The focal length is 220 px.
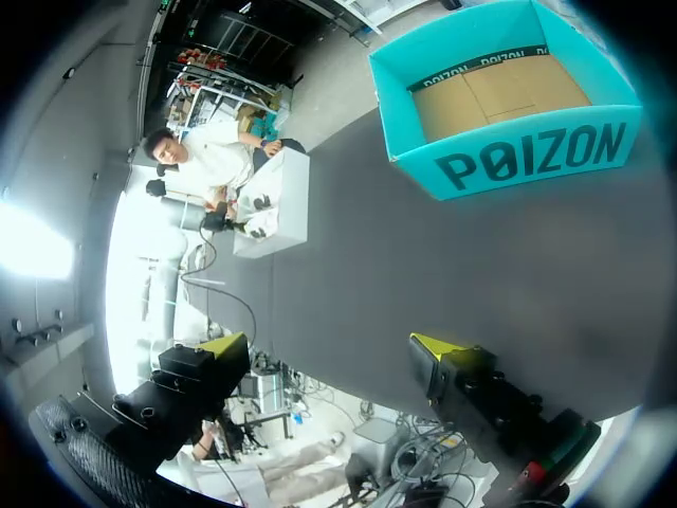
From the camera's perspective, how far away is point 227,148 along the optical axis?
123.8 cm

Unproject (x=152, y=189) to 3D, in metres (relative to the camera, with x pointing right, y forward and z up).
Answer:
(-3.737, 3.428, 1.392)

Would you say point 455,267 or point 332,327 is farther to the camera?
point 332,327

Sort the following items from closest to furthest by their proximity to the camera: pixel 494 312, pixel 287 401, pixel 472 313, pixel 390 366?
pixel 494 312 → pixel 472 313 → pixel 390 366 → pixel 287 401

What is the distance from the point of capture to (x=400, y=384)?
14.37 inches

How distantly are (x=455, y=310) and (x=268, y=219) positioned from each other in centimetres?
60.4

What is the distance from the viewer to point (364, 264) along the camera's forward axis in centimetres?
47.2

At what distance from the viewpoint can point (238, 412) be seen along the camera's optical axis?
292.3 centimetres

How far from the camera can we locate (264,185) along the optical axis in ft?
2.514

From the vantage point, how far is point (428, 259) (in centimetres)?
36.3

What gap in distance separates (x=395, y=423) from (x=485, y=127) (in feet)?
4.434

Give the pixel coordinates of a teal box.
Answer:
(529, 159)

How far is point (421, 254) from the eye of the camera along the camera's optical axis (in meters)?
0.375

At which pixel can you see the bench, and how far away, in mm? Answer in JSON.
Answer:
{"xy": [423, 266], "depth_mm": 370}

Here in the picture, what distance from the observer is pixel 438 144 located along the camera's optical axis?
0.670ft

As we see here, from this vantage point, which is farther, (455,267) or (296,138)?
(296,138)

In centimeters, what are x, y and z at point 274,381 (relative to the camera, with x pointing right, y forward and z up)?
(-54.1, 184.5, -118.9)

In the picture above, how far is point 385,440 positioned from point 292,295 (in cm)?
90.0

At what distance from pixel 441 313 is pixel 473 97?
1.382ft
